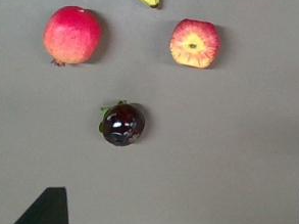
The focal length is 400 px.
Quick check: width of the apple at (x=195, y=43)? Answer: Approximately 0.066 meters.
Distance of the apple at (x=195, y=43) from the lens? Answer: Approximately 0.519 meters.
